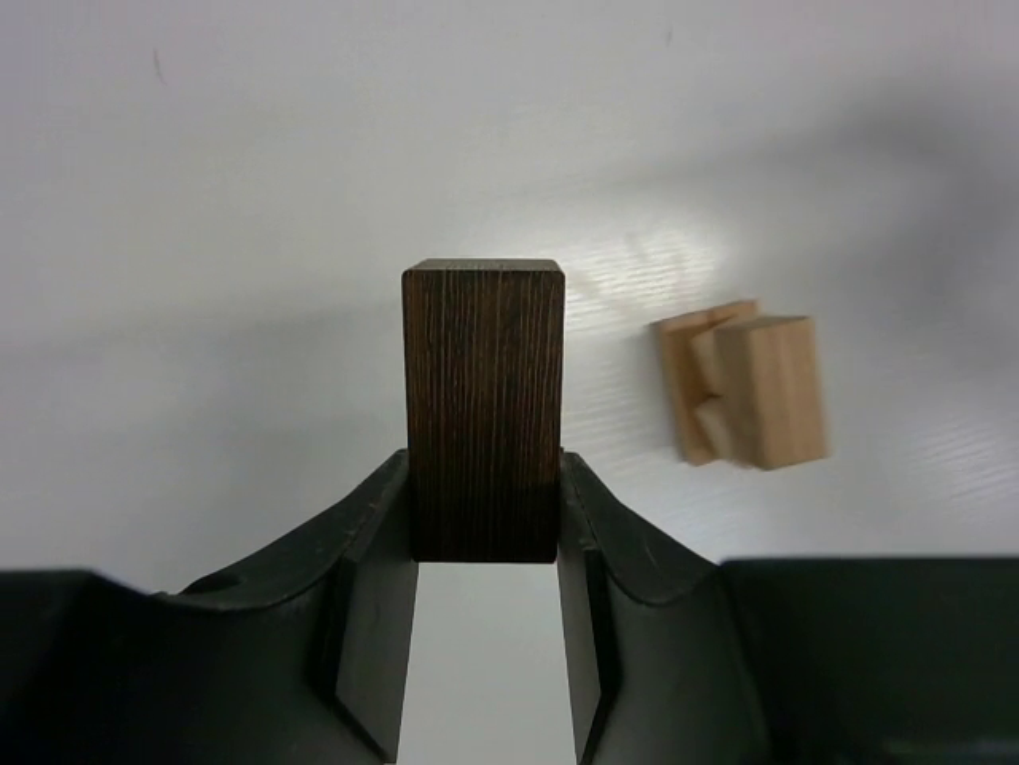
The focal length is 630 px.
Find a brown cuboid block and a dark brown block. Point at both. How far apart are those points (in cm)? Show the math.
Brown cuboid block: pixel (766, 351), depth: about 24.8 cm
Dark brown block: pixel (483, 319), depth: about 11.4 cm
Difference across the image: about 10.6 cm
Depth difference = 24.8 - 11.4 = 13.4 cm
Distance = sqrt(difference across the image^2 + depth difference^2) = sqrt(10.6^2 + 13.4^2) = 17.1 cm
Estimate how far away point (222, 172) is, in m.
0.279
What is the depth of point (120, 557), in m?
0.289
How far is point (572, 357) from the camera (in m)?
0.310
